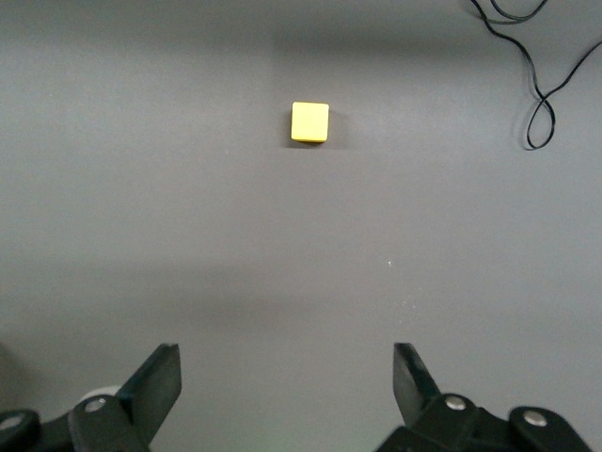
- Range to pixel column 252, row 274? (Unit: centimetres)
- 59.6 cm
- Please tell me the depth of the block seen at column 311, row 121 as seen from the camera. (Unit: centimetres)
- 50.8 cm
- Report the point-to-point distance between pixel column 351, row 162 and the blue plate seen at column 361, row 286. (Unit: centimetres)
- There isn't a blue plate in this view.
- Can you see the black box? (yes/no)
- No
